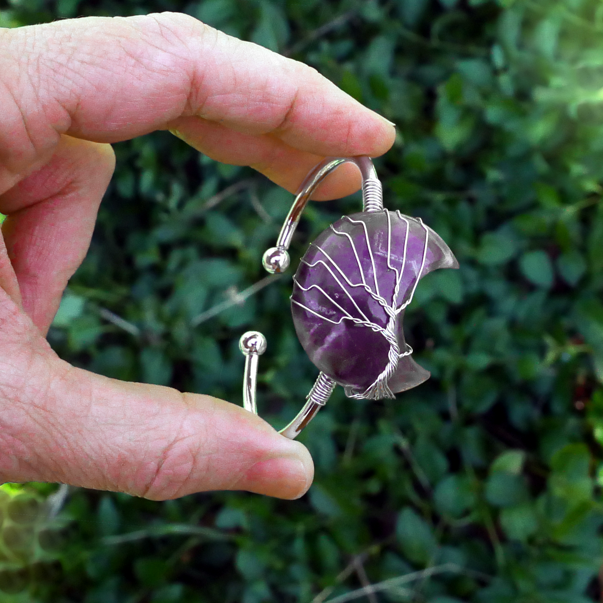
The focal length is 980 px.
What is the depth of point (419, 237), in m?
0.219
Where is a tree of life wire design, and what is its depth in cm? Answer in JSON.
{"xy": [387, 307], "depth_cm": 21.1}
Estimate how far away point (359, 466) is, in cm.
27.4
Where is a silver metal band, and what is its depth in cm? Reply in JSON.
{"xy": [279, 265], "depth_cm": 24.3}
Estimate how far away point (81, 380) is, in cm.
20.4
